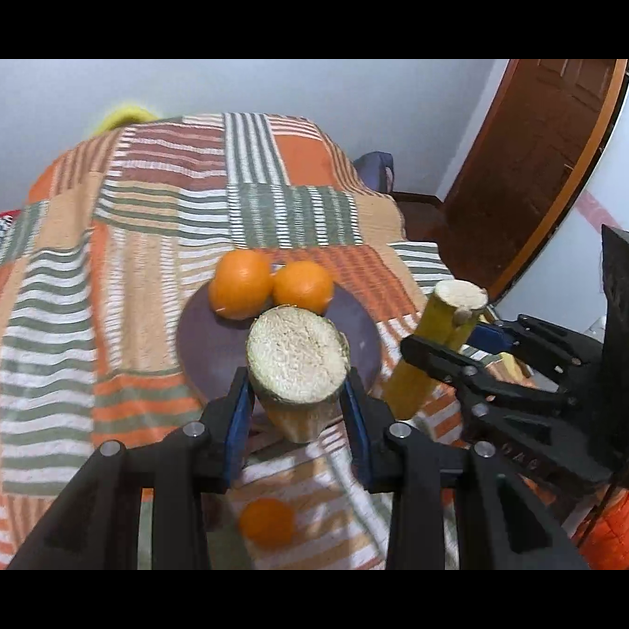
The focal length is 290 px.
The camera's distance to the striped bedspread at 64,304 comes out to two hundred twenty-six millimetres.
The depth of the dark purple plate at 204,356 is two hundred thirty-six millimetres.
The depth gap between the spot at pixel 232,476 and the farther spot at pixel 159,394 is one hundred forty millimetres.
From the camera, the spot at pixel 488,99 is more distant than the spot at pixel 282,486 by one thousand one hundred sixteen millimetres.
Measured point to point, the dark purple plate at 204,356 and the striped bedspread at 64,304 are one hundred eighty-three millimetres apart.
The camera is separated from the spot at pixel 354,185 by five hundred seventy-eight millimetres.
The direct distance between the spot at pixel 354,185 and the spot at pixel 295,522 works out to six hundred one millimetres.
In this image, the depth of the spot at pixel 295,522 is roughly one hundred fifty-eight millimetres.
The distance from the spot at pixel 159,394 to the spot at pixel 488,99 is two thousand three hundred thirty-one millimetres.
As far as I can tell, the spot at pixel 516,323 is one hundred sixty millimetres from the camera.
